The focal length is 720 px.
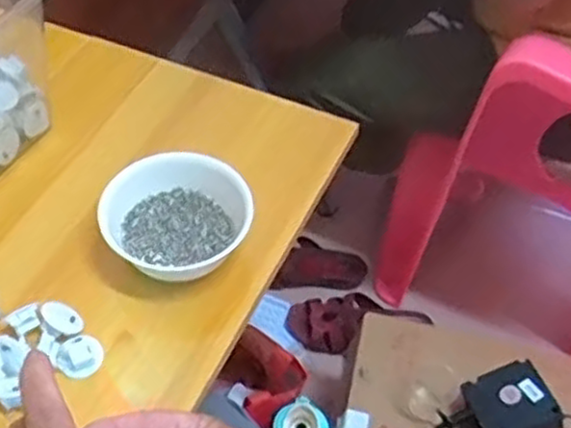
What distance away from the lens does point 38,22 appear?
0.576m

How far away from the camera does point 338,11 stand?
101.1cm

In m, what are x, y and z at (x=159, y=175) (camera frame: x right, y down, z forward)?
(-0.104, -0.031, 0.588)

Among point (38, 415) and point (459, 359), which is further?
point (459, 359)

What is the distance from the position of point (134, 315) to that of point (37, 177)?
0.182 meters

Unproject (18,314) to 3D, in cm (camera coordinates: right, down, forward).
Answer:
(-19.5, 7.4, 50.9)

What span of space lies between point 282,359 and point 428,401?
16.8 cm

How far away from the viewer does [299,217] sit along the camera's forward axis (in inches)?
24.42

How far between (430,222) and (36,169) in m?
0.573

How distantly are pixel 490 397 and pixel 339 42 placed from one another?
53.6cm

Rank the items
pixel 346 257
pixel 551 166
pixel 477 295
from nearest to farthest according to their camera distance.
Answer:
pixel 551 166
pixel 346 257
pixel 477 295

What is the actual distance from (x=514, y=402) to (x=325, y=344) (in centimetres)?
37.3

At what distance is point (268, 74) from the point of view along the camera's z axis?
110.4cm

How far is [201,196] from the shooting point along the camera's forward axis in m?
0.590

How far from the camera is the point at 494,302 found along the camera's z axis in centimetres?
132.7

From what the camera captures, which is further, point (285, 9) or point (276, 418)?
point (285, 9)

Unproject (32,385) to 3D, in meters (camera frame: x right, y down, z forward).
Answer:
(-0.128, 0.087, 0.349)

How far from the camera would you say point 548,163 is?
905 mm

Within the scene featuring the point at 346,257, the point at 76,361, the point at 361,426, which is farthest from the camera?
the point at 346,257

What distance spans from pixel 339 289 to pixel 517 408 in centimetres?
44.3

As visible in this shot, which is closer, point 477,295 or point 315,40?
point 315,40

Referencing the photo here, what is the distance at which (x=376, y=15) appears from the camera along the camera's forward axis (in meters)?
0.972

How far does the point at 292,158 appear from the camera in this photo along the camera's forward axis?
66.5 centimetres
